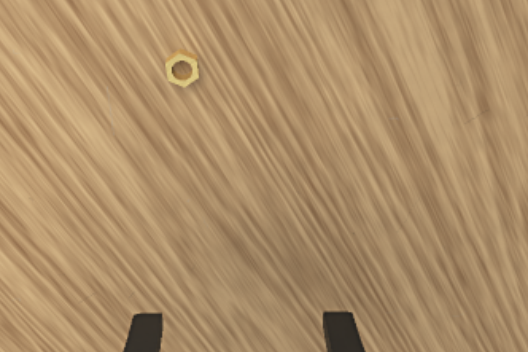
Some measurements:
In the tool frame, what's the up/down move from the current aim to the point at 301,338? Tell me briefly. The point at 301,338 is 15 cm down.
Determine how far the end effector tips are from the nut at 178,77. Tell me briefly. The gap is 13 cm.
What's the forward offset of the point at 301,338 from the fingertips along the tool axis? Tell me briefly. The point at 301,338: 13 cm.
Lateral offset, tool tip to the point at 301,338? Tell me briefly. 4 cm right.
hmm, the point at 18,225... left of my hand or right? Tell me briefly. Left for the point at 18,225.
Moving forward 10 cm along where it's aimed, does the hand stay short of the point at 18,225? True or false? True.
